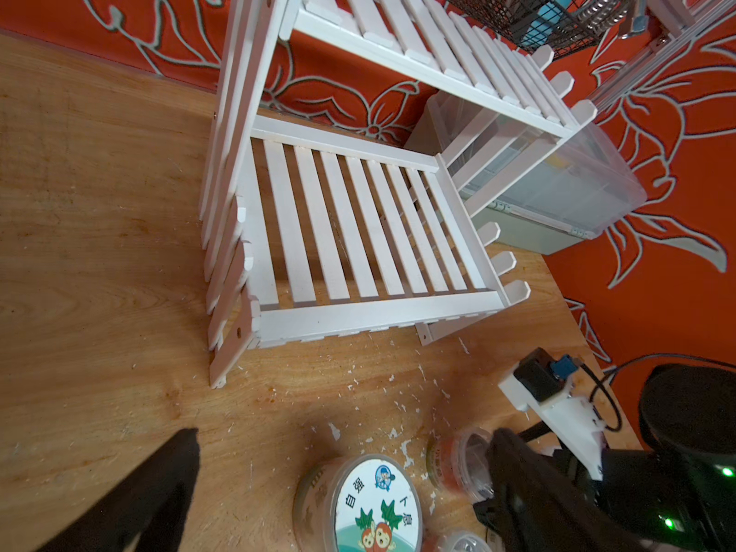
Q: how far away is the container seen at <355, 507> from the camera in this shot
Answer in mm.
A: 236
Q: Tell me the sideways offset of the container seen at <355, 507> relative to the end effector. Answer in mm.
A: right by 11
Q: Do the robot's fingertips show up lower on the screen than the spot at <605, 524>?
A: no
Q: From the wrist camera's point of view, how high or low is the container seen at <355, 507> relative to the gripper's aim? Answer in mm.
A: down by 172
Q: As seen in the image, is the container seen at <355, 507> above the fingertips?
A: no
